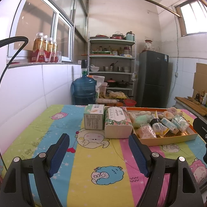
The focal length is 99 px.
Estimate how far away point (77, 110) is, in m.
0.504
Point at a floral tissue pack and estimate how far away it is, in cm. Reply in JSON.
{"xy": [117, 121], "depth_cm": 29.1}
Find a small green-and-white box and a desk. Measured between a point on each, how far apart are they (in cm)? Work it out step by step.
Small green-and-white box: pixel (93, 117), depth ≈ 32.9 cm
Desk: pixel (98, 159), depth ≈ 23.1 cm
Difference in the image plane ≈ 10.4 cm
Depth difference = 32.9 − 23.1 = 9.8 cm
Straight-line distance = √(difference in the image plane² + depth difference²) = √(10.4² + 9.8²) = 14.3 cm
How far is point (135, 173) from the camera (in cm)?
18.5
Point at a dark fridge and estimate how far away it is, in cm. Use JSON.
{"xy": [153, 79], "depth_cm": 176.2}
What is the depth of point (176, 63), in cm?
145.5
